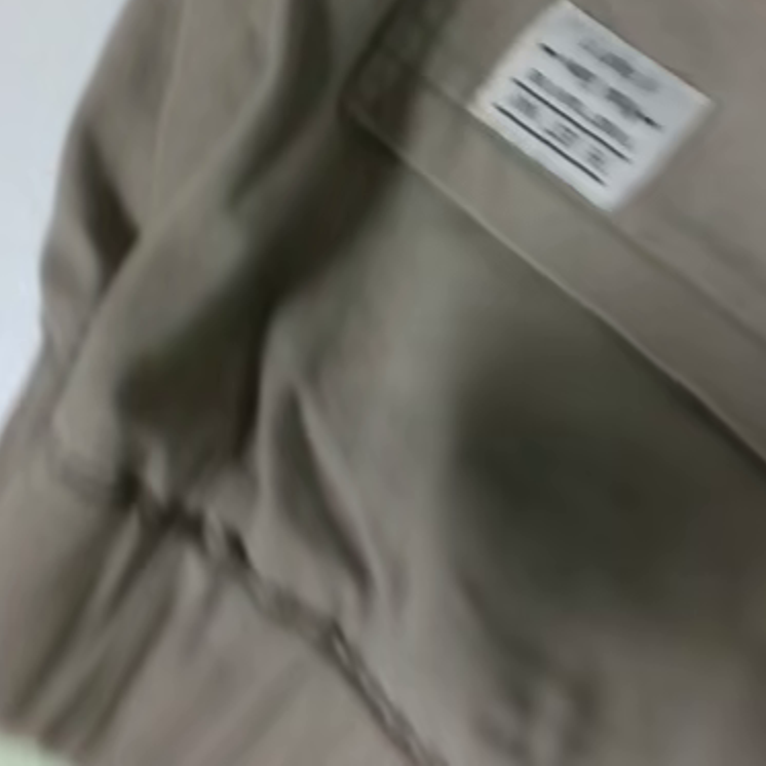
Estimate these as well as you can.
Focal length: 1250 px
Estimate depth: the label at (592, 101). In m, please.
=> It's roughly 0.218 m from the lens.
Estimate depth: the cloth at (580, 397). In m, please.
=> It's roughly 0.205 m from the lens.
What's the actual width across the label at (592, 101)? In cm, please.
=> Maybe 3.5 cm.
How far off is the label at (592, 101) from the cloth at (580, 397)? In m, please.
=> 0.052 m or so.
